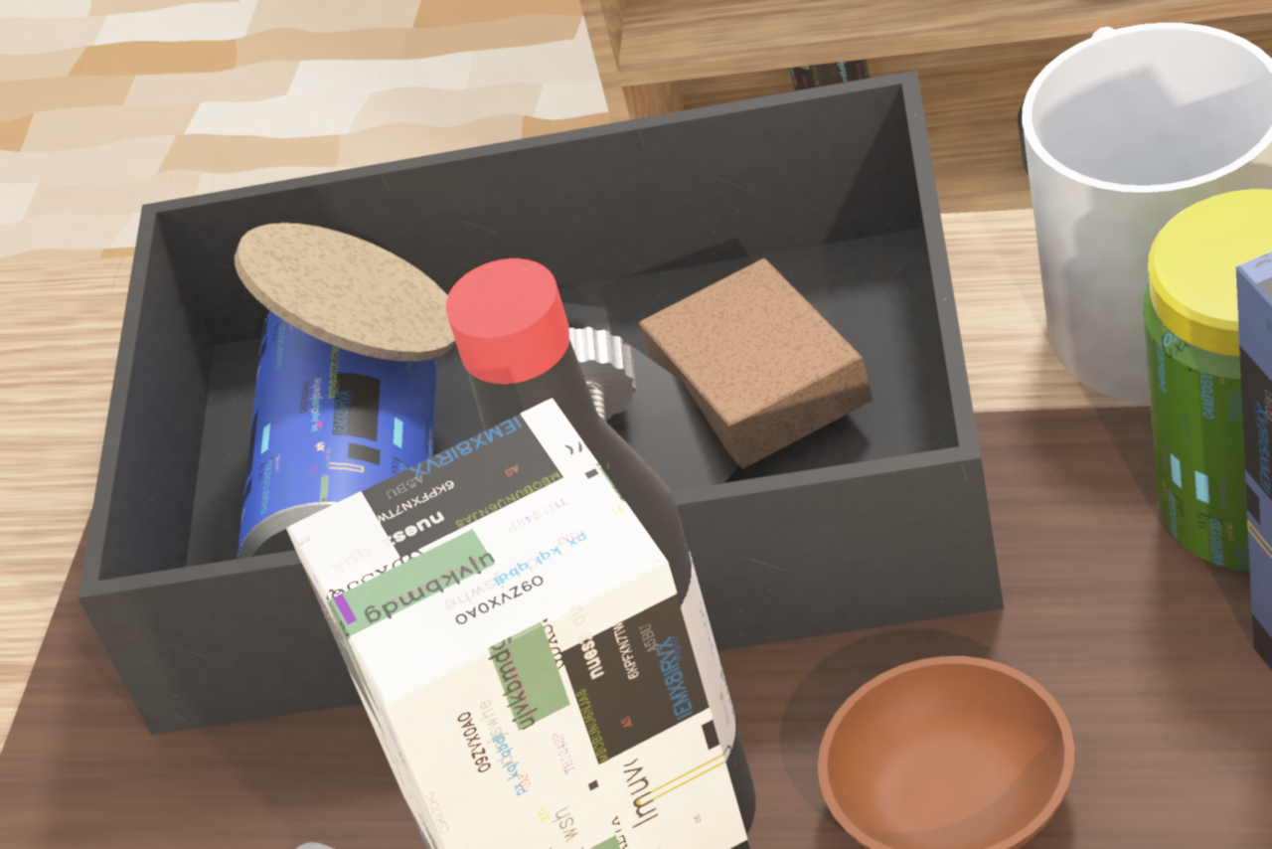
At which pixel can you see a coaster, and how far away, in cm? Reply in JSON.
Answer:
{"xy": [345, 291], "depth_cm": 93.7}

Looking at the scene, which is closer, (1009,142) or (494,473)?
(494,473)

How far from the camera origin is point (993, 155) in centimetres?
245.3

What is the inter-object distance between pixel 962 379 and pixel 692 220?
7.44 inches

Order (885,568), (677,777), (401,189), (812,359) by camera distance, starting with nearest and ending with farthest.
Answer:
(677,777) → (885,568) → (812,359) → (401,189)

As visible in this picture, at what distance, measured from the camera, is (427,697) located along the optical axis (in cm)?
60.5

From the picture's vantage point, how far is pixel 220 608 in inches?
34.28

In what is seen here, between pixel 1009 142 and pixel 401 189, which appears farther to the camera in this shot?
pixel 1009 142

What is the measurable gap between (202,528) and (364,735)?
0.415 feet

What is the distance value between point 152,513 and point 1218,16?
4.761ft

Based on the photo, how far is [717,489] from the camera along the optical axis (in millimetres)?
842

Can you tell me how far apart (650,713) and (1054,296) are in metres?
0.34

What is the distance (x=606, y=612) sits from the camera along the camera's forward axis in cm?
61.5

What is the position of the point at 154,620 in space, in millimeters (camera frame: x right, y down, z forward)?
(-161, 66, 874)

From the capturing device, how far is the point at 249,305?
1036 millimetres

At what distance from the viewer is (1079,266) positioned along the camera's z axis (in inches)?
35.61

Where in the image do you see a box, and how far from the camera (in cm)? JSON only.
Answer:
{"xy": [757, 361], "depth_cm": 93.5}

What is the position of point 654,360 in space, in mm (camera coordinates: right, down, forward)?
(7, -24, 975)

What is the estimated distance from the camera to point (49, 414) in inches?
41.34
